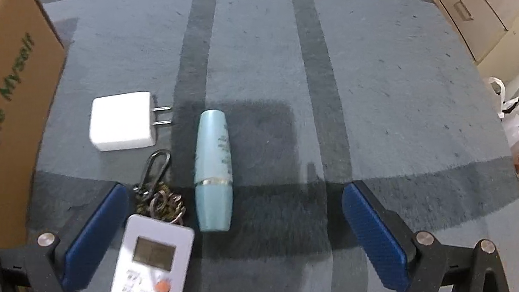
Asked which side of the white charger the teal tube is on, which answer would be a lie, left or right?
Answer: left
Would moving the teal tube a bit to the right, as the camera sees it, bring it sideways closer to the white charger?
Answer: no
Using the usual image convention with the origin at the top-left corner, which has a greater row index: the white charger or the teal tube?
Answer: the teal tube
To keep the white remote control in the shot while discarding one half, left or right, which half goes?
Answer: right
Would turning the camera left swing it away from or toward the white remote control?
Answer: toward
